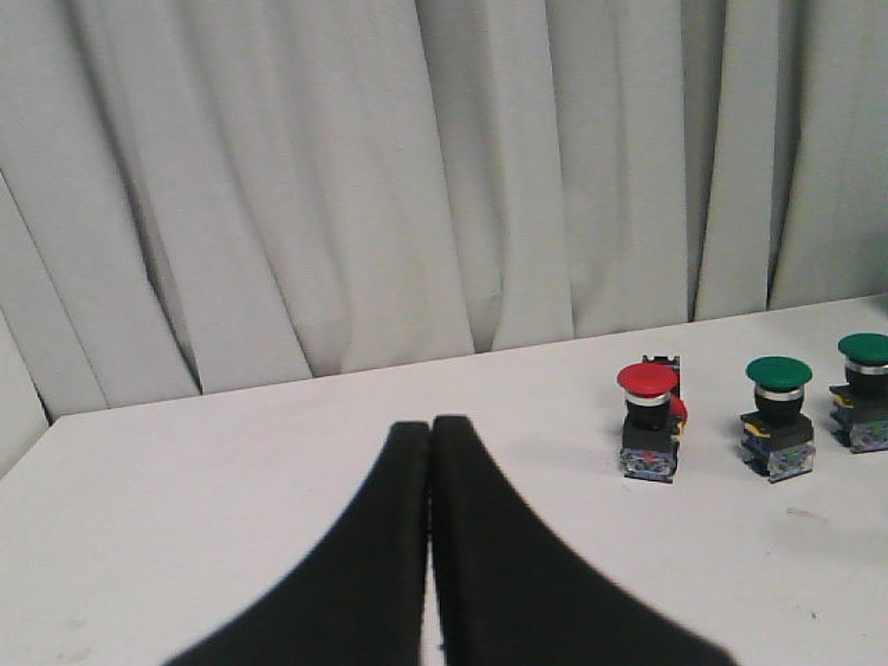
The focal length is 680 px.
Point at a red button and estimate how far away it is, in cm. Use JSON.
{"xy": [645, 380], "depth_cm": 44.9}
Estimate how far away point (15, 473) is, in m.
0.59
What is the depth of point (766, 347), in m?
0.62
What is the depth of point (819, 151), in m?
0.62
